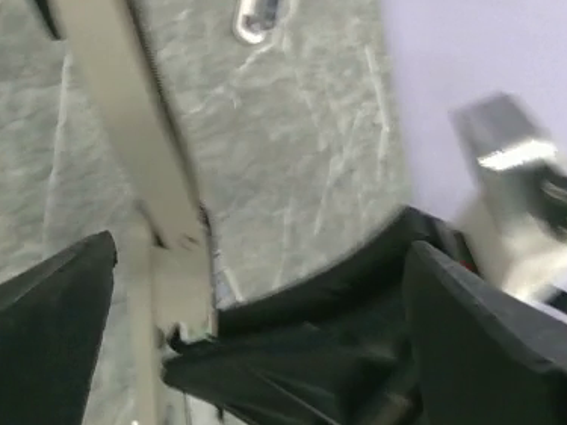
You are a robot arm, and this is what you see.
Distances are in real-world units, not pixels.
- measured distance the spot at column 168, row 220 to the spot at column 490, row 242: 12 cm
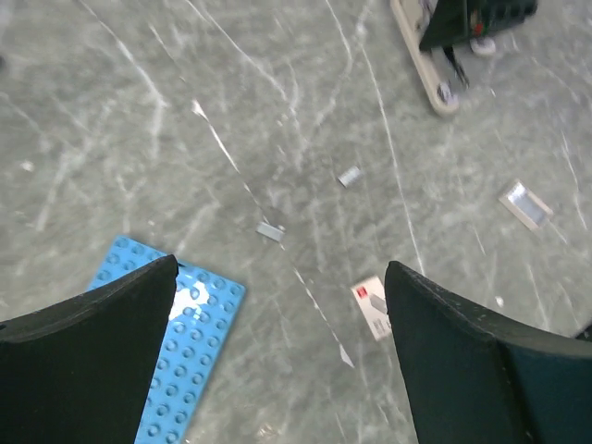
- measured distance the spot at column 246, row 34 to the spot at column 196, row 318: 33 cm
